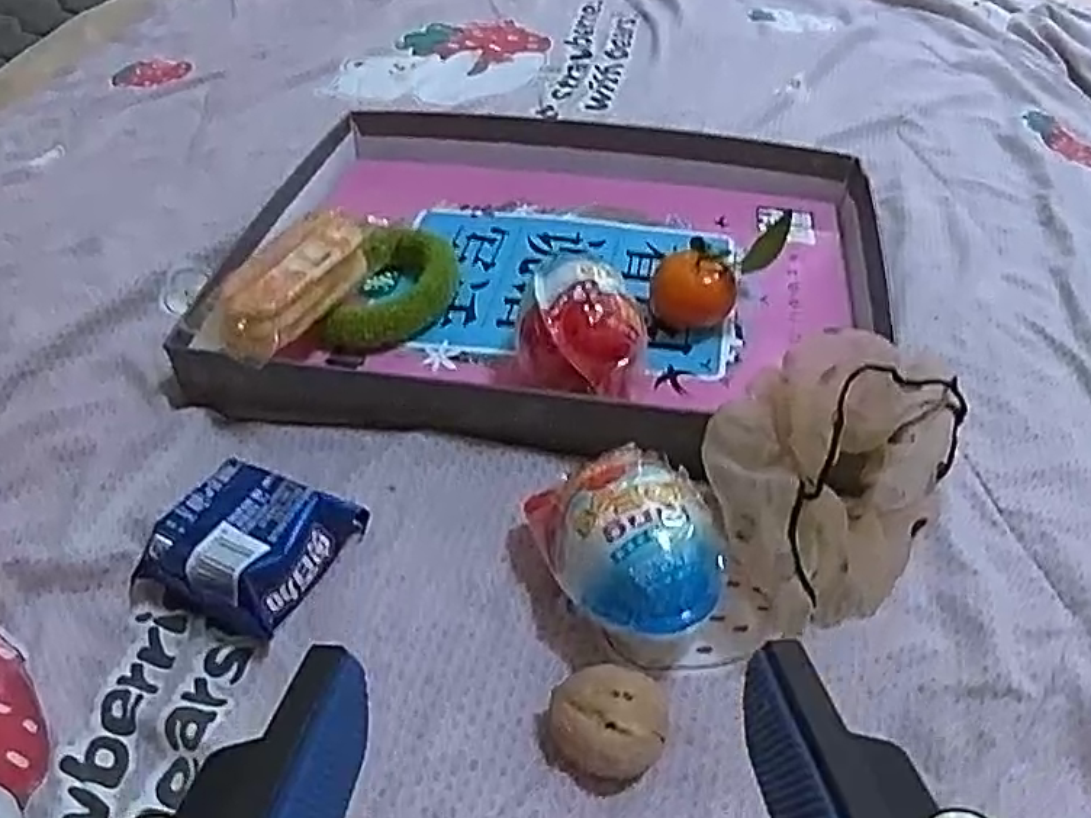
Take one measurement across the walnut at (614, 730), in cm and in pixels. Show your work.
Real span ≈ 3.5 cm
Edges: (548, 705), (664, 749)
Span in pixels = √((664 − 548)² + (749 − 705)²) = 124 px
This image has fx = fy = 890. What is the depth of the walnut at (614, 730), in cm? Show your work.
Depth = focal length × real span / span in pixels = 890 × 3.5 / 124 = 25.1 cm
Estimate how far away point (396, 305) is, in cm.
38.4
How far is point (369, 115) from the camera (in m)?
0.503
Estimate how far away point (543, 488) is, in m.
0.330
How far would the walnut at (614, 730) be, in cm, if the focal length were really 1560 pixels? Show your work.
Depth = focal length × real span / span in pixels = 1560 × 3.5 / 124 = 44.0 cm
